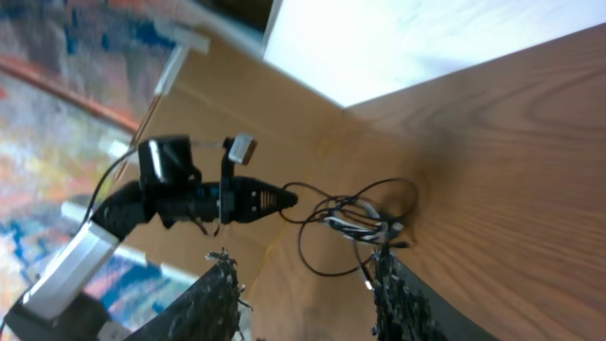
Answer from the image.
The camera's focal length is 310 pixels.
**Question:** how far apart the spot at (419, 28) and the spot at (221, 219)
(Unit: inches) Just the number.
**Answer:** 17.6

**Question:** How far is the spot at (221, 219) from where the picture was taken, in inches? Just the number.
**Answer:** 16.3

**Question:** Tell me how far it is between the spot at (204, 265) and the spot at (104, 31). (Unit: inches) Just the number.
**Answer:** 34.0

